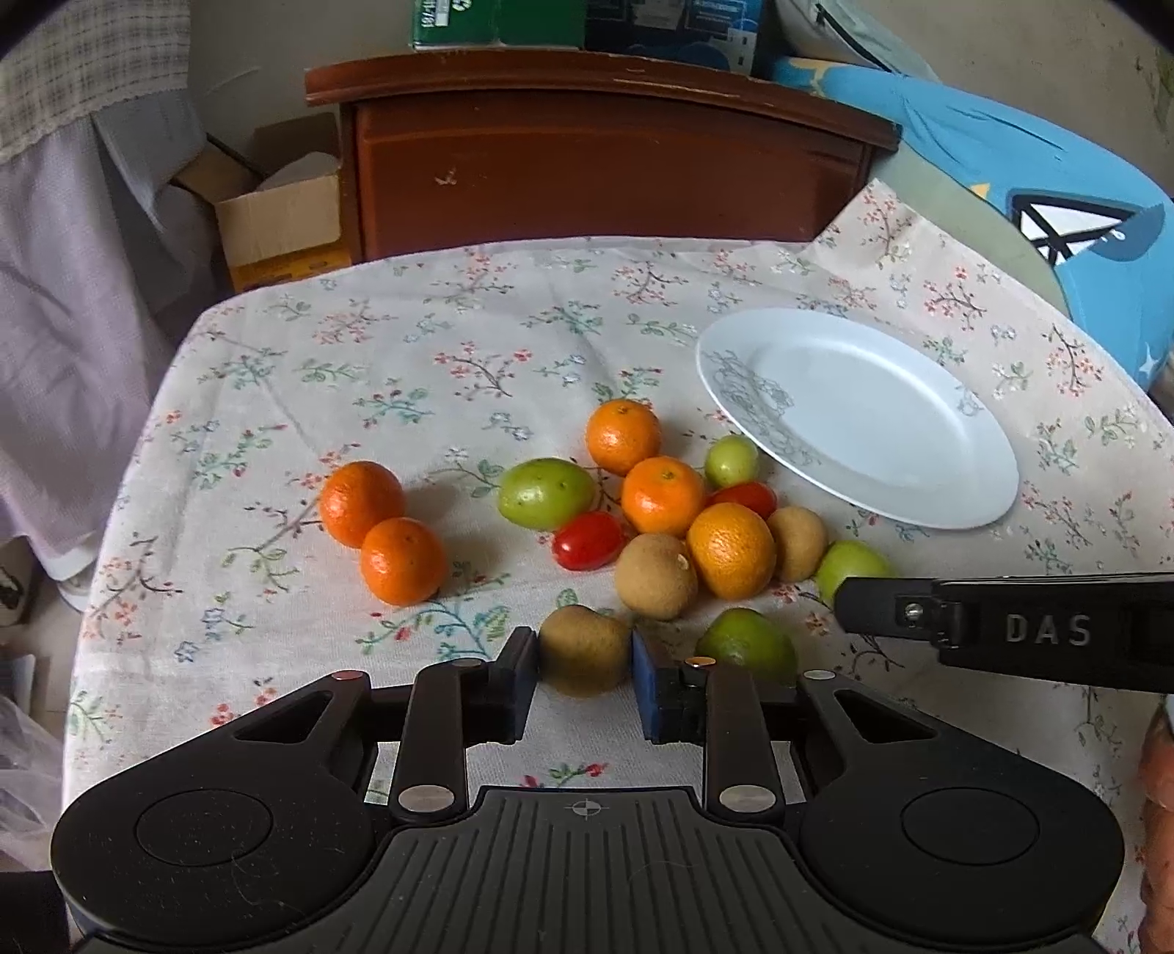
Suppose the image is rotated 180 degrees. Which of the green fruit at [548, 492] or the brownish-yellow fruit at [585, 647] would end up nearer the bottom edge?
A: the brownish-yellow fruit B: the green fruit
B
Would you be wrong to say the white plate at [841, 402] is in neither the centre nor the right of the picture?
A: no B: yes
B
